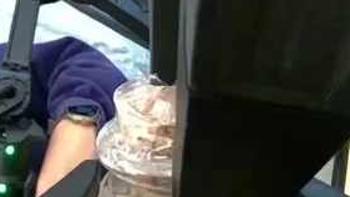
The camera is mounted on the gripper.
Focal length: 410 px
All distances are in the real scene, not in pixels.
(1) How far from point (249, 153) is point (327, 191)?
Solution: 28 millimetres
(2) is point (198, 59) nearer to camera compared to point (140, 122)
(Y/N)
Solution: Y
(3) Depth to point (122, 153), please.
Solution: 86 millimetres
(4) Going by depth from the camera, is point (249, 153) the nearer one relative to point (6, 85)? (Y/N)
Solution: Y
(5) What's the depth of point (327, 191) in this frame?
Solution: 85 millimetres
